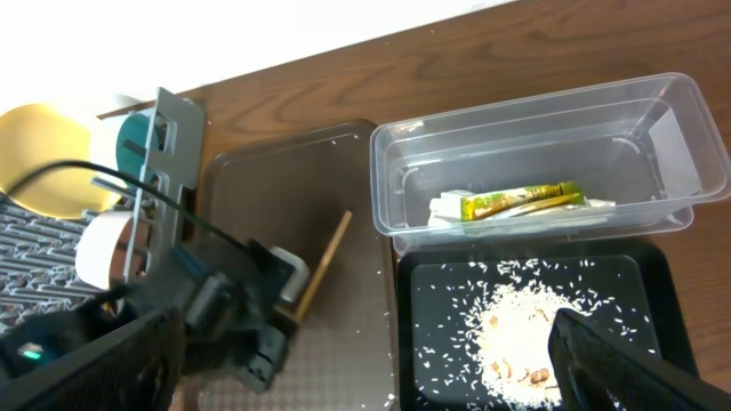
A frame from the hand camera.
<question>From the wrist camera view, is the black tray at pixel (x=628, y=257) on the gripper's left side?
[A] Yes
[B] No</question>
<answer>[B] No</answer>
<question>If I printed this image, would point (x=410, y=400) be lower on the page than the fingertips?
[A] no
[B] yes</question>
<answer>[B] yes</answer>
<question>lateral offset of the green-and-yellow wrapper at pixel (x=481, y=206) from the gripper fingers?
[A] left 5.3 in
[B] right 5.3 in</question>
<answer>[B] right 5.3 in</answer>
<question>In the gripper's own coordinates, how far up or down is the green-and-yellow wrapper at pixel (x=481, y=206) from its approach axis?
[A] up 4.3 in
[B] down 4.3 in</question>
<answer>[B] down 4.3 in</answer>
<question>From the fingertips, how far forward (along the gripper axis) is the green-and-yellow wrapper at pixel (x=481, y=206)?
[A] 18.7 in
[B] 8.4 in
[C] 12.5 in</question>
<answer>[C] 12.5 in</answer>
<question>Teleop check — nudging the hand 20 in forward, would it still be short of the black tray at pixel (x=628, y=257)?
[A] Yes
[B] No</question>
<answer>[B] No</answer>
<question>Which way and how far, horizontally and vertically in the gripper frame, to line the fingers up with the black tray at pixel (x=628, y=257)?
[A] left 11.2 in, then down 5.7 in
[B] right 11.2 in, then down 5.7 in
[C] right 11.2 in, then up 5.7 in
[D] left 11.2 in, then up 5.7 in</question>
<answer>[B] right 11.2 in, then down 5.7 in</answer>
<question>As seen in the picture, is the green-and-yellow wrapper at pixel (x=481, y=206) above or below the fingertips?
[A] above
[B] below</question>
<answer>[A] above</answer>
